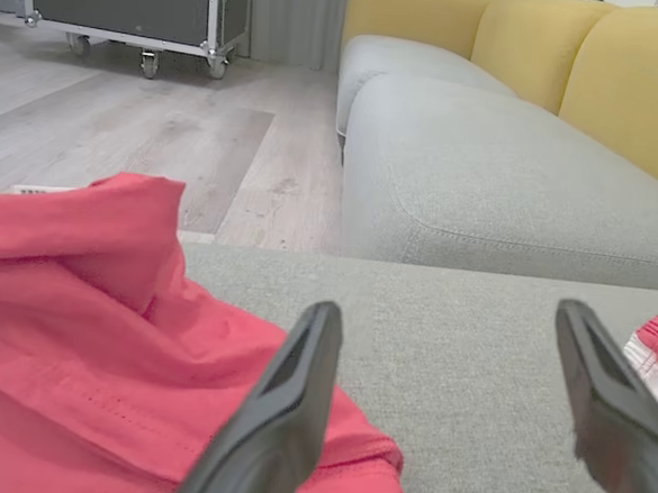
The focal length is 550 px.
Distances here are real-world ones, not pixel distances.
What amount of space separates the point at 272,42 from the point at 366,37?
112.4cm

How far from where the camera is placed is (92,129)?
1791mm

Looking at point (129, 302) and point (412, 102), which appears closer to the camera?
point (129, 302)

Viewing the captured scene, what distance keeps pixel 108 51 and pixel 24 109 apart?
3.735ft

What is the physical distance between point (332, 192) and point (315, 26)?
217.7 centimetres

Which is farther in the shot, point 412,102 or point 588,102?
point 588,102

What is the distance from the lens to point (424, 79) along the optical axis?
1.463m

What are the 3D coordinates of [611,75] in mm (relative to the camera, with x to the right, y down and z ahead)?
(700, -434, 1285)

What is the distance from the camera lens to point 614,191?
2.535 ft

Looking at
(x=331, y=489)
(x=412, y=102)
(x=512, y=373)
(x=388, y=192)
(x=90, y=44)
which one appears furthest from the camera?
(x=90, y=44)

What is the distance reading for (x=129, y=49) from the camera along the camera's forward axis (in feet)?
9.355

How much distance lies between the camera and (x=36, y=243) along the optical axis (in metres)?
0.201

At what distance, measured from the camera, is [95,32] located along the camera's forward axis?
2.433 m

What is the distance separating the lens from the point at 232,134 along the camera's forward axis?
6.417 ft

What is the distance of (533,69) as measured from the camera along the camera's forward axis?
174.3cm

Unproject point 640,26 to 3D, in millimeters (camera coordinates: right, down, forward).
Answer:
(733, -531, 1207)

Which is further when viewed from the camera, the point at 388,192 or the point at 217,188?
the point at 217,188

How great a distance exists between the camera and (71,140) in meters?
1.671

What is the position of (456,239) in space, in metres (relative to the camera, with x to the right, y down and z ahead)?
(0.145, -0.008, 0.618)

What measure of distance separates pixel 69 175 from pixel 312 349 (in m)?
1.493

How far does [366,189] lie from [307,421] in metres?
0.738

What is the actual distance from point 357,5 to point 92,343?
271.5 centimetres

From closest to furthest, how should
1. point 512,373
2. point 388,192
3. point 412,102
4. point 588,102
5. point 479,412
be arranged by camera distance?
point 479,412, point 512,373, point 388,192, point 412,102, point 588,102
